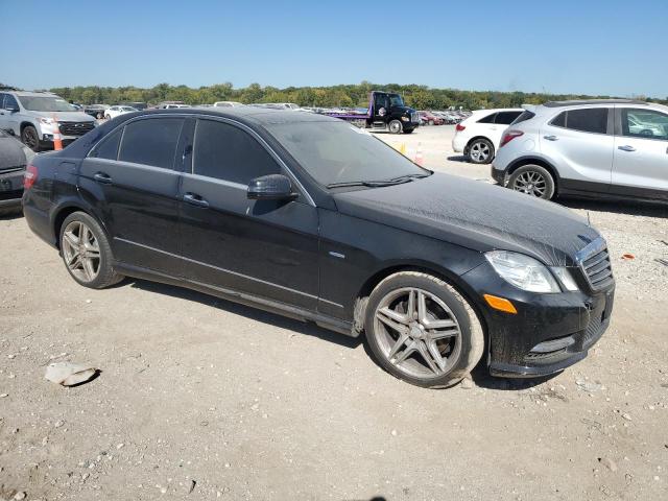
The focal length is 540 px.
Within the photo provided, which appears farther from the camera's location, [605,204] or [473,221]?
[605,204]

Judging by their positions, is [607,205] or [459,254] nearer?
[459,254]

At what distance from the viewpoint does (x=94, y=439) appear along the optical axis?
2822mm

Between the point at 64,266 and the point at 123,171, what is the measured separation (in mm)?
1712

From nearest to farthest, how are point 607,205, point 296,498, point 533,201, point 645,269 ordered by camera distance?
point 296,498, point 533,201, point 645,269, point 607,205

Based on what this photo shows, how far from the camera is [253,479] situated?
8.38ft

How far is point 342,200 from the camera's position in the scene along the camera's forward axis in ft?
11.4

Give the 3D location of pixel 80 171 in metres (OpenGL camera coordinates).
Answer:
(-2.20, 0.68, -4.68)

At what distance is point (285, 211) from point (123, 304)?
1907mm

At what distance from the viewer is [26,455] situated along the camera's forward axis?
8.82 feet

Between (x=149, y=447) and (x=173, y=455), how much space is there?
15 centimetres

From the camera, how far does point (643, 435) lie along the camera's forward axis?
2.93m

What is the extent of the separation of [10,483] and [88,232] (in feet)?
8.72

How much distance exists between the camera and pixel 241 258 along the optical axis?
12.5 ft

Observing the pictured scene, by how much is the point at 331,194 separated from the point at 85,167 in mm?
2451

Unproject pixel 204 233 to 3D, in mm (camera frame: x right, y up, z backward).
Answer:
(-950, 126, -3941)

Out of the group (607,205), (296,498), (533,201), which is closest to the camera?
(296,498)

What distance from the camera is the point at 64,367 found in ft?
11.4

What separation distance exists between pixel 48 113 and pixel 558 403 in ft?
54.1

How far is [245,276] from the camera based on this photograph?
12.6 feet

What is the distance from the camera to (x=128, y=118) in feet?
15.3

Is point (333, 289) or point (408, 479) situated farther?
point (333, 289)

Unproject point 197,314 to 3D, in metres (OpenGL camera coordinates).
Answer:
(-1.10, -0.52, -4.37)
